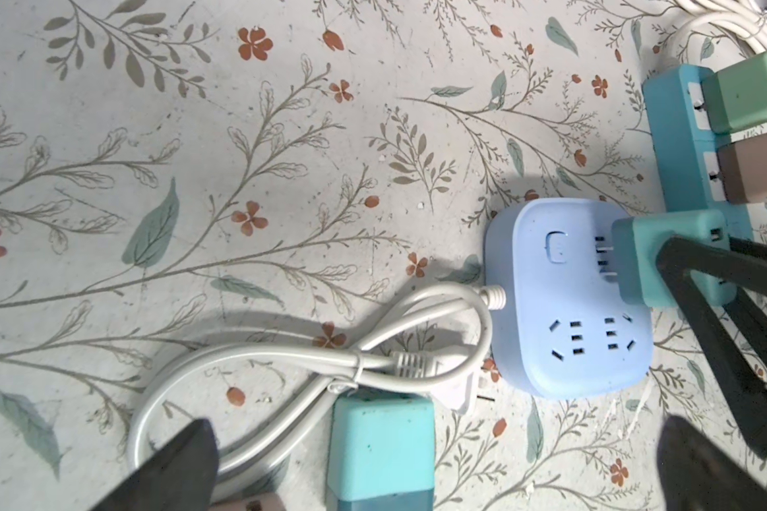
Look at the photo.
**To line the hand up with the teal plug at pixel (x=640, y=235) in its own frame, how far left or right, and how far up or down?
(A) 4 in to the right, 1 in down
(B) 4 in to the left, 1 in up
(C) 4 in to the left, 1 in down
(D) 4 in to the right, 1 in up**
(A)

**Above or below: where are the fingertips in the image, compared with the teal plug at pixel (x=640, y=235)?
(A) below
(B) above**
(A)

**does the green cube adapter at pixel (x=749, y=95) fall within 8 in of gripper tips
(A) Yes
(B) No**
(B)

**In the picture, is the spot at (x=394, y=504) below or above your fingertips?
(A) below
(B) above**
(A)

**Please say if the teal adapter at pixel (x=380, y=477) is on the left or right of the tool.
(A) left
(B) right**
(A)

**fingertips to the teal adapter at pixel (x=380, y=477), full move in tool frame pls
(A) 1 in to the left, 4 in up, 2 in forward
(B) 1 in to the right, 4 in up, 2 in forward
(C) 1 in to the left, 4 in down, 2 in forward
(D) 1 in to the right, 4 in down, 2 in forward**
(C)

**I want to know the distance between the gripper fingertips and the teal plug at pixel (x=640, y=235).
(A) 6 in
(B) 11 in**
(A)

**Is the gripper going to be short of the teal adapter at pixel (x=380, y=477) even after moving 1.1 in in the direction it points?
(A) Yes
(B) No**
(A)

